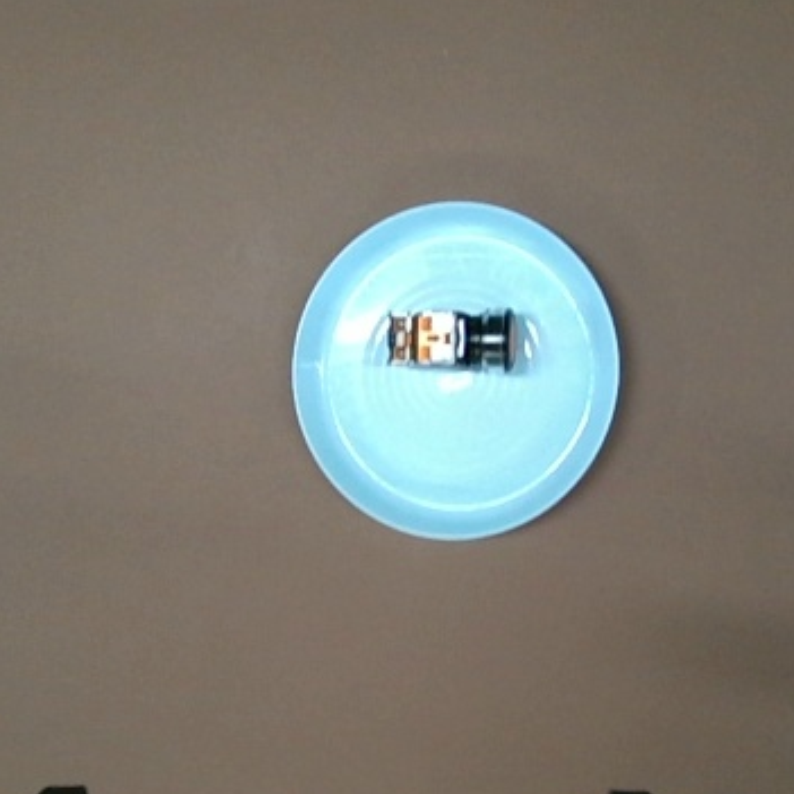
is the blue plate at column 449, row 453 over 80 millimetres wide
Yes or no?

Yes

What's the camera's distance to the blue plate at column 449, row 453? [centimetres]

50.5 centimetres

